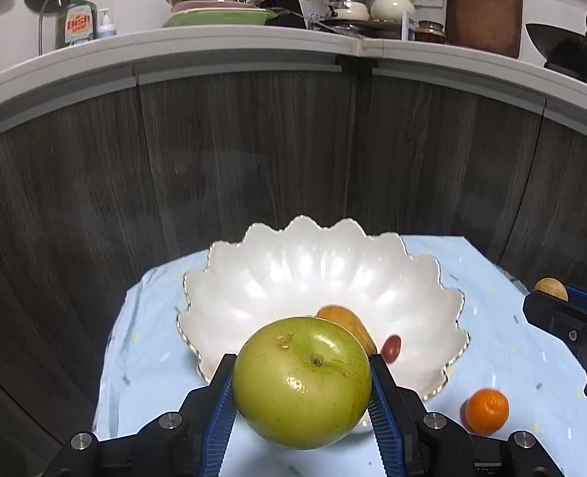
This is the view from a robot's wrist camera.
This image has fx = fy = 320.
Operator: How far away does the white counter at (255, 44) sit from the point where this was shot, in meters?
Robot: 0.413 meters.
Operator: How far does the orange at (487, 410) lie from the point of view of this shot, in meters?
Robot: 0.206 meters.
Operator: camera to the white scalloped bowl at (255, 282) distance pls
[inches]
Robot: 14.6 inches.
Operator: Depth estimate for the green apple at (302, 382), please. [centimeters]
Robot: 8.1 centimeters.
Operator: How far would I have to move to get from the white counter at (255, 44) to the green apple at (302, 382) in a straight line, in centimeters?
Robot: 47.8 centimeters.
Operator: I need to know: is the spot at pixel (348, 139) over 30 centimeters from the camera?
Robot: Yes.
